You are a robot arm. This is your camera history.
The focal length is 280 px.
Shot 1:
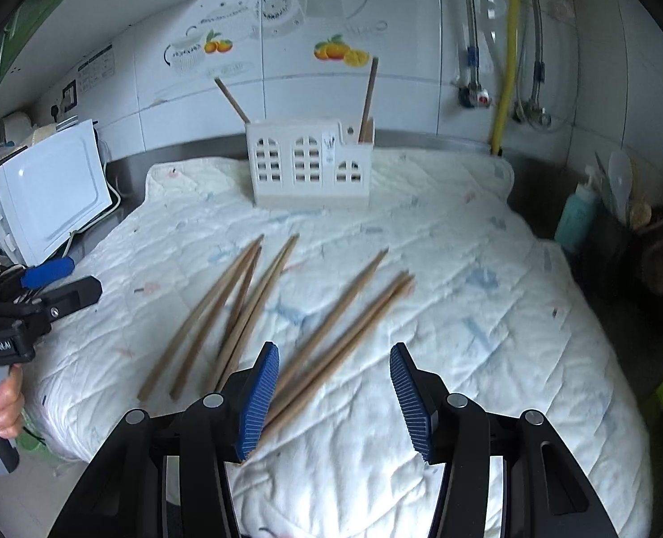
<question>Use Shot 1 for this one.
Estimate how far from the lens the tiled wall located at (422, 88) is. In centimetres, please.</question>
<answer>Around 40.5cm.</answer>
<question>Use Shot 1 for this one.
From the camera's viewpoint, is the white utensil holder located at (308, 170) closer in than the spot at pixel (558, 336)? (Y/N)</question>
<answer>N.</answer>
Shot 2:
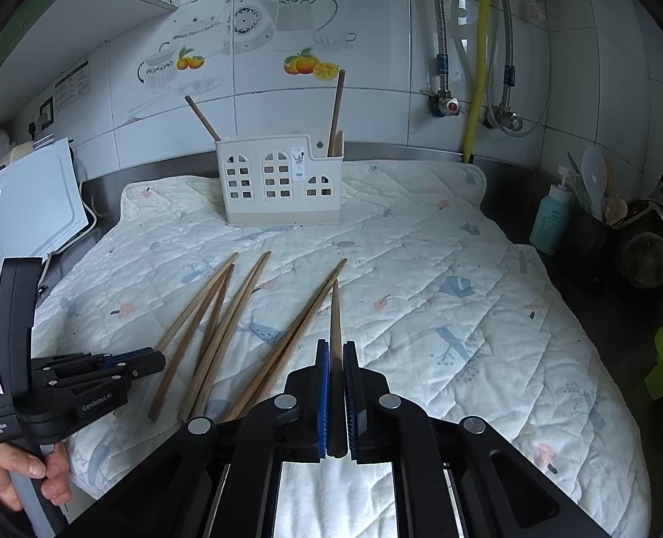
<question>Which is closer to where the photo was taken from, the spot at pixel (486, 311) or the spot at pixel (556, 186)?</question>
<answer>The spot at pixel (486, 311).</answer>
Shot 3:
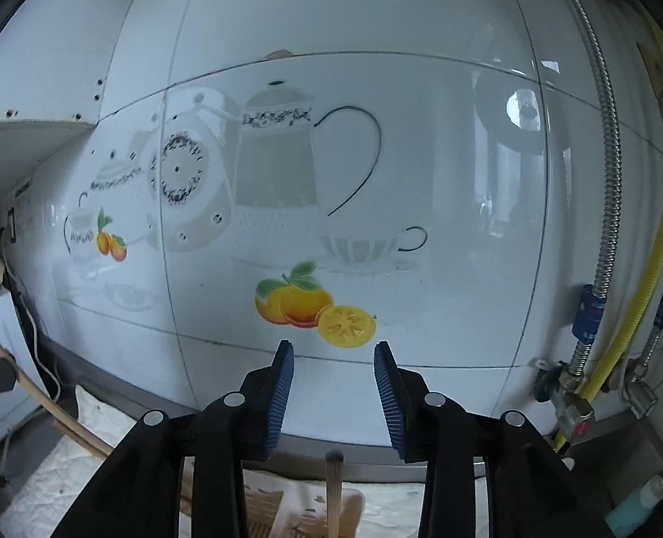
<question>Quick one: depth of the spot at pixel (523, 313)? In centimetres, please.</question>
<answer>Around 18.7cm.</answer>
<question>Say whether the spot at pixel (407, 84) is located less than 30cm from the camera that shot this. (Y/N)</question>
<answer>Y.</answer>
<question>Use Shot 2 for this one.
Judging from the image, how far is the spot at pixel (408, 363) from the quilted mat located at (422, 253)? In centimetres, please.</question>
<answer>Around 18.4cm.</answer>
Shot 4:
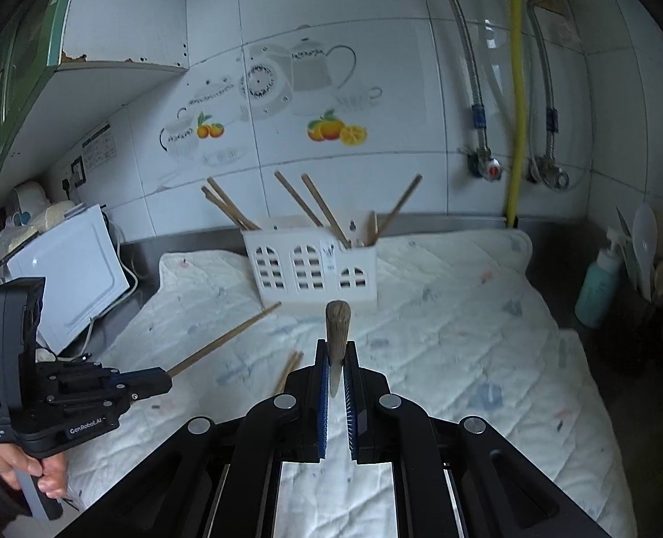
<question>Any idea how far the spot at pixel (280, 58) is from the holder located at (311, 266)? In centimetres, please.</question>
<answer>Around 36.8cm.</answer>
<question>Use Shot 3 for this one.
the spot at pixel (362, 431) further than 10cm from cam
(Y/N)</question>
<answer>Y.</answer>
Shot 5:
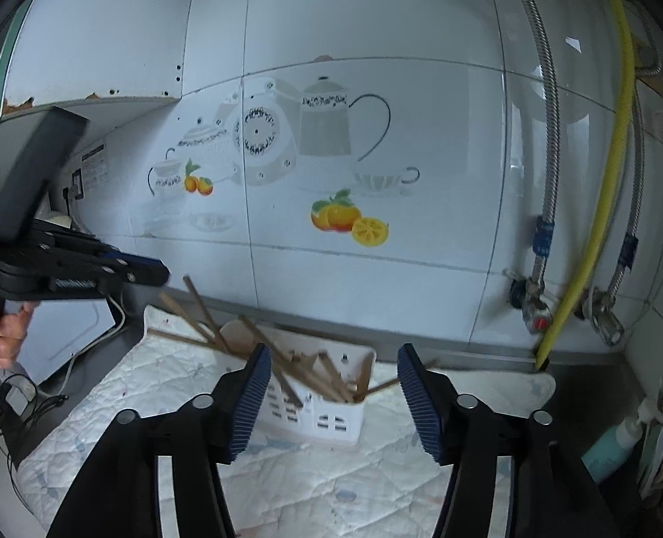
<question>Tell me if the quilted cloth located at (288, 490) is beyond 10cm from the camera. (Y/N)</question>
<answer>Y.</answer>
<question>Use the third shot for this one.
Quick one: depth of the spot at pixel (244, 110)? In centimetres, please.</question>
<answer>Around 18.4cm.</answer>
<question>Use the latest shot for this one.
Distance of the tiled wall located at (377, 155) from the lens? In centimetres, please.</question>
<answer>Around 29.5cm.</answer>
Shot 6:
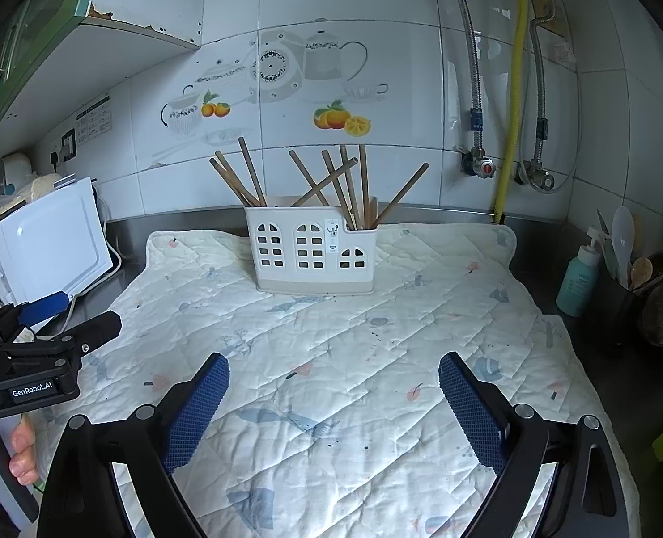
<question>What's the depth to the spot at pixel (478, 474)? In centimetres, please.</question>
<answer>Around 16.2cm.</answer>
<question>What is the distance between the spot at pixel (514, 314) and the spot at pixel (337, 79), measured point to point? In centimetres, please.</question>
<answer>Around 48.4cm.</answer>
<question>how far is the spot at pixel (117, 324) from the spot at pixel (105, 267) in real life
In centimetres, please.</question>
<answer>Around 56.3cm.</answer>
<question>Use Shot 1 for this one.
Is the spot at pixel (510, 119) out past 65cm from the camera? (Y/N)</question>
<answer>N.</answer>
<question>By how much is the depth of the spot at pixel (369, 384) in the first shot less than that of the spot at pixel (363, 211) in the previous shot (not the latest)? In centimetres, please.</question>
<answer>14.0cm.</answer>
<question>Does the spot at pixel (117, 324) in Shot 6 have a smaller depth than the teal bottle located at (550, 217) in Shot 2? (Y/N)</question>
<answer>Y.</answer>
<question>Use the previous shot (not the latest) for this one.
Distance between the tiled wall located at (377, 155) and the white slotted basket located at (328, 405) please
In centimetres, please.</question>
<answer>Around 28.8cm.</answer>
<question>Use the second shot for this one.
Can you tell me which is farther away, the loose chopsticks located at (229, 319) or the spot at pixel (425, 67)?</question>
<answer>The spot at pixel (425, 67).</answer>
